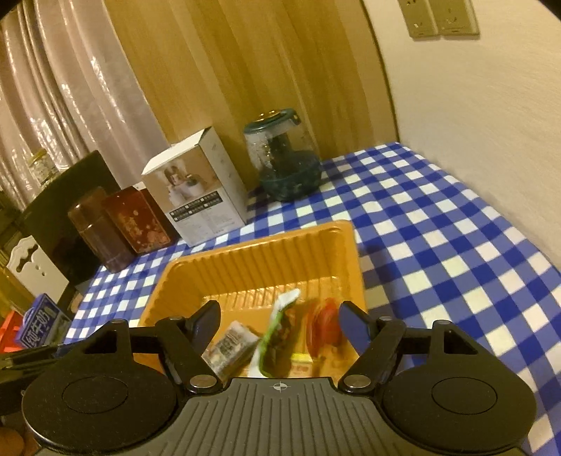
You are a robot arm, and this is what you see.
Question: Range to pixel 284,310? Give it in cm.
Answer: roughly 27.6 centimeters

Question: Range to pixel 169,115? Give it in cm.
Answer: roughly 47.3 centimeters

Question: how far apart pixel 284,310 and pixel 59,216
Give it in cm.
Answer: roughly 83.3 centimeters

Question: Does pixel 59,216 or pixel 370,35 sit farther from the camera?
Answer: pixel 59,216

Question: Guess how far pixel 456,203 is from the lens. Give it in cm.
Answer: roughly 33.3 centimeters

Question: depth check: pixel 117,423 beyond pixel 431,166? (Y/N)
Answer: N

